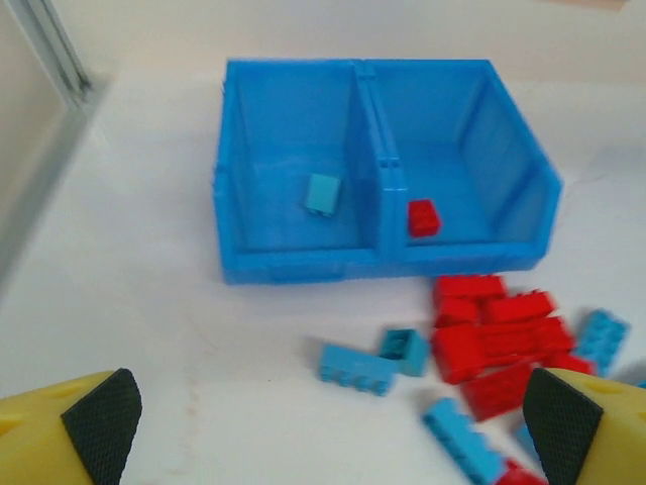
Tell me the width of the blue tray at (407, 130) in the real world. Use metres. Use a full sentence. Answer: The blue tray at (407, 130) is approximately 0.302 m in width.
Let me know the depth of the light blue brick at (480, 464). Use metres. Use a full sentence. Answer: The light blue brick at (480, 464) lies at roughly 0.288 m from the camera.
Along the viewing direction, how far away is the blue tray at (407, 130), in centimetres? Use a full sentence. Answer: Seen from the camera, the blue tray at (407, 130) lies at a depth of 52.0 cm.
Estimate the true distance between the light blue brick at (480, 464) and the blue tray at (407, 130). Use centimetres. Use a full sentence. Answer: Going straight from the light blue brick at (480, 464) to the blue tray at (407, 130) covers 38.6 cm.
